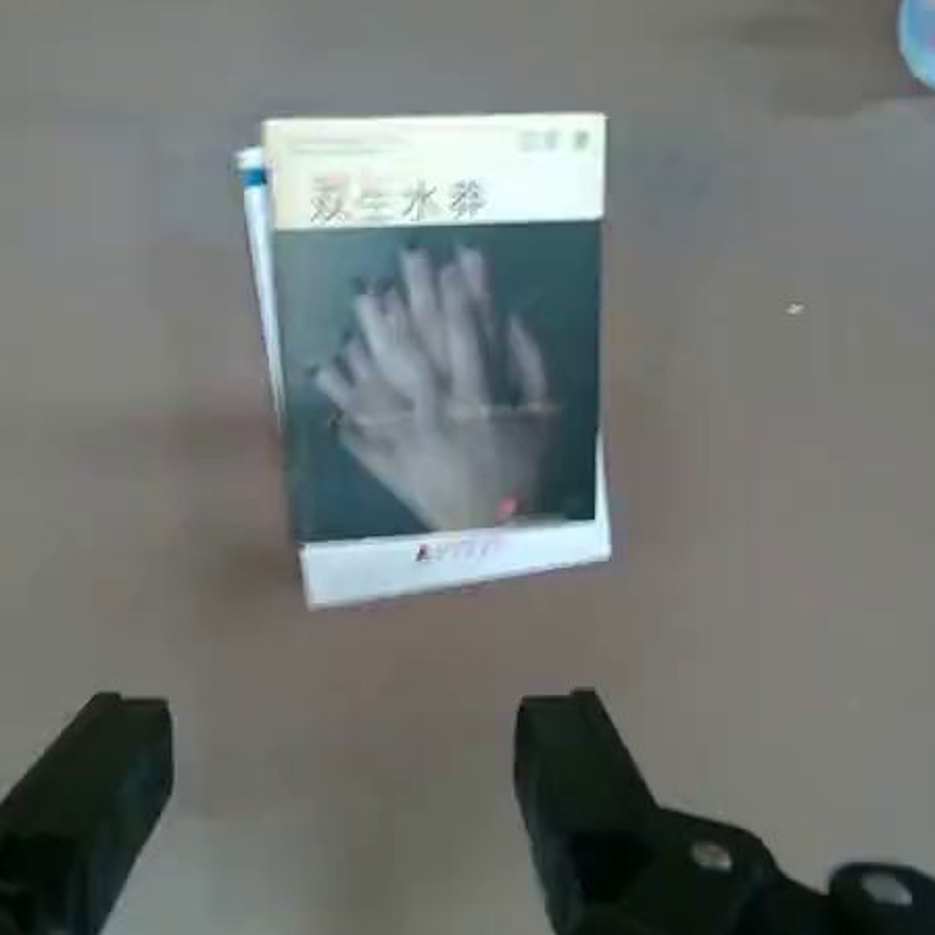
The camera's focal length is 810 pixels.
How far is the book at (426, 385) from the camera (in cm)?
41.6
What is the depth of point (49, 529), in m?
0.455
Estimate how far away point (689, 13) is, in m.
0.445
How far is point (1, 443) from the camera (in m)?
0.442
